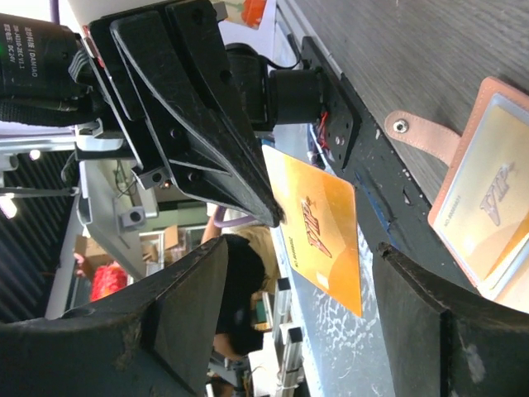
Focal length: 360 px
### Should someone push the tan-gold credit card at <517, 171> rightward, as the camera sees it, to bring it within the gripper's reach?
no

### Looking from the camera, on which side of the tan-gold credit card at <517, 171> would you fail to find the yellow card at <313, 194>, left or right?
right

